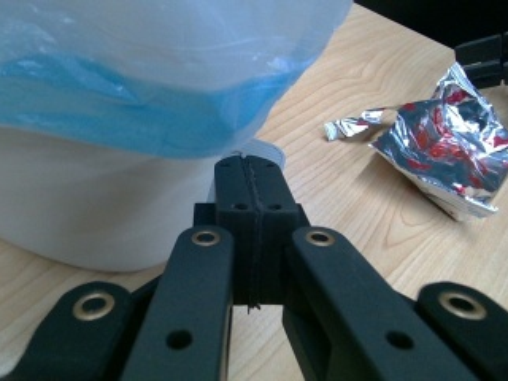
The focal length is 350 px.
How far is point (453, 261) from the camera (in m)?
0.225
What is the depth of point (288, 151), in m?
0.270
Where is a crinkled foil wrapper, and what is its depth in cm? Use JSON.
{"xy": [448, 145], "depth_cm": 28.7}
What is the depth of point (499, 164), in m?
0.288
